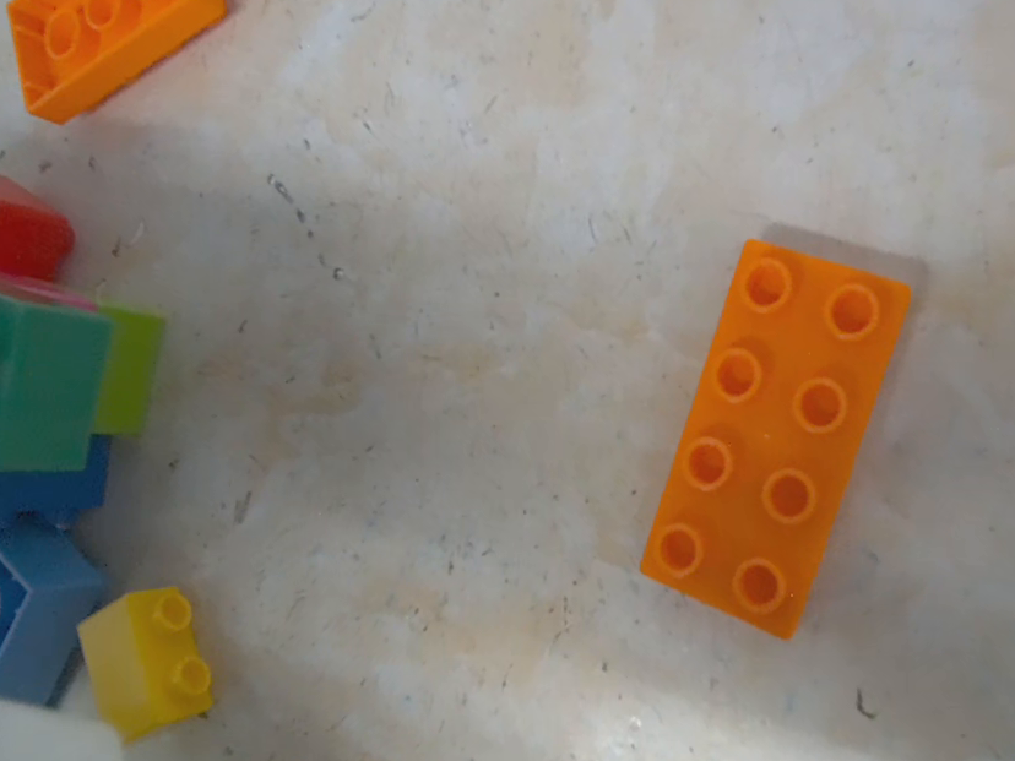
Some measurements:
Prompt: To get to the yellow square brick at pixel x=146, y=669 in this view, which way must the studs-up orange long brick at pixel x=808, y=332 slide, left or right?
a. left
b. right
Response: a

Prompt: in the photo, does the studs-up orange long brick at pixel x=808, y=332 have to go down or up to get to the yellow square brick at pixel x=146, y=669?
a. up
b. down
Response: b

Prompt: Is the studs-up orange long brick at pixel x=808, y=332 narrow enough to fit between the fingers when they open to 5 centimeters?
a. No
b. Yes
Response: b

